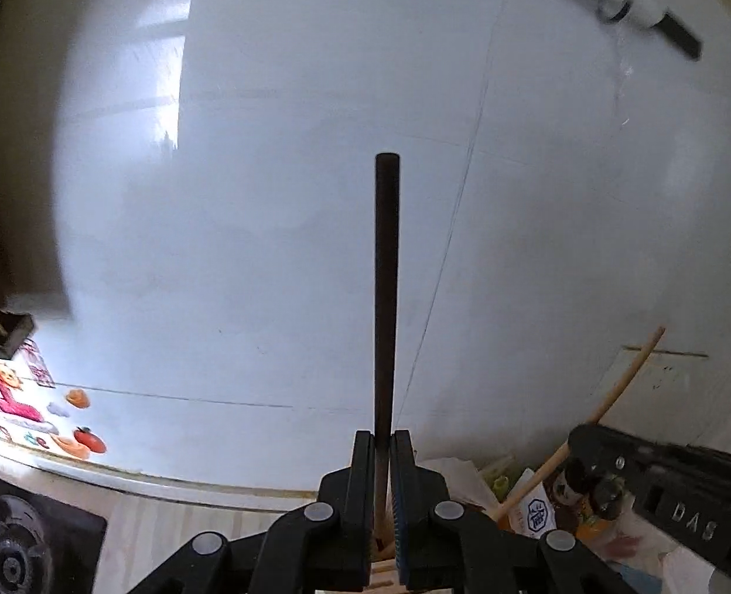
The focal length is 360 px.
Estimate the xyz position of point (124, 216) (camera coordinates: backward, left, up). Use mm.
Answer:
(-216, 177, 66)

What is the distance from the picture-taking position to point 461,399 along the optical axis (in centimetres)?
34.5

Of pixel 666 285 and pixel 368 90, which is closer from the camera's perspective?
pixel 368 90

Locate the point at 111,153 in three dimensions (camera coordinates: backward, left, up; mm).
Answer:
(-191, 177, 109)

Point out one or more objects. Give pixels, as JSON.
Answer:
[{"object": "dark stick", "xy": [386, 300]}]

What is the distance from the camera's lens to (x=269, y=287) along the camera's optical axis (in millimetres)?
262

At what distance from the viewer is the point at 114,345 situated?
0.272 metres

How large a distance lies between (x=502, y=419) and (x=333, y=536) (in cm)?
35.7

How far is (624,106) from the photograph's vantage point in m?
0.199

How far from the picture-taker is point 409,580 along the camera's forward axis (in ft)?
0.188

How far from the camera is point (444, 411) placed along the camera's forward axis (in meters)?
0.353

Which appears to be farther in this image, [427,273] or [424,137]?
[427,273]

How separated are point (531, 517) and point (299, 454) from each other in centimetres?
27.9

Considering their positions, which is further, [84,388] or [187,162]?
[84,388]

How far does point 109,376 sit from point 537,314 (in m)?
0.427

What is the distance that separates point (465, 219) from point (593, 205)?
0.378 ft

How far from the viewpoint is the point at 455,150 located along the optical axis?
22.0 cm

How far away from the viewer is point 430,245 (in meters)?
0.258
